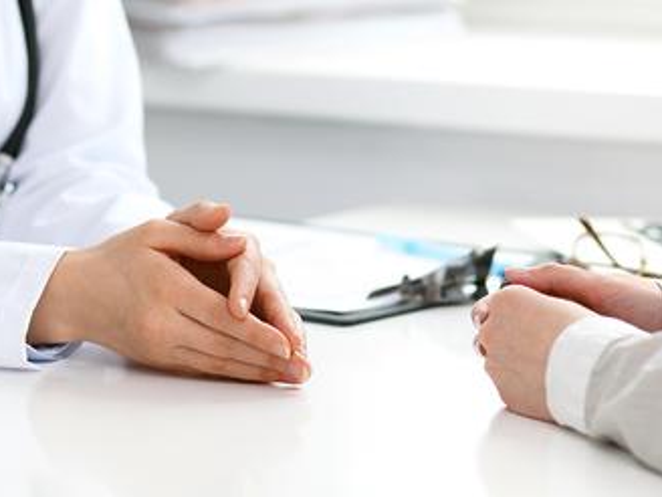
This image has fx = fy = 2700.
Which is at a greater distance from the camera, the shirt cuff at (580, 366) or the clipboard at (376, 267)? the clipboard
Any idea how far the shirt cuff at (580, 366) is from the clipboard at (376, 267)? 18.8in
